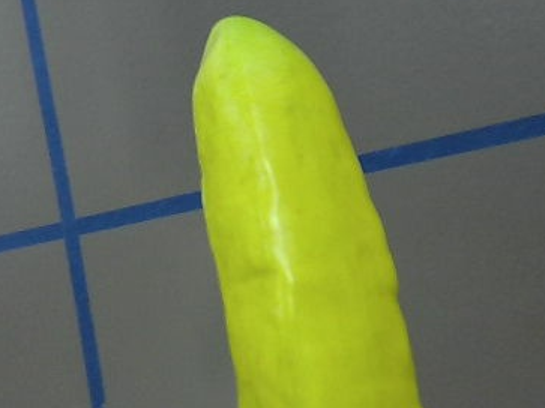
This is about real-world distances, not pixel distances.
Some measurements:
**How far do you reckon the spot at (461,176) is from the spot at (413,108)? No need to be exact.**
~40mm

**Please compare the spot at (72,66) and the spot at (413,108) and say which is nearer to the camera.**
the spot at (413,108)

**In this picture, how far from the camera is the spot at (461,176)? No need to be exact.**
~328mm

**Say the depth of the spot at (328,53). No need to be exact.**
~350mm

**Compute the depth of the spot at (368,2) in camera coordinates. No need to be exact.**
~343mm

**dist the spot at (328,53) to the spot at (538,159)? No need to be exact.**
~115mm

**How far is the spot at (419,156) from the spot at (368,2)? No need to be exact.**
~82mm

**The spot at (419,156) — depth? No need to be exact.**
~335mm

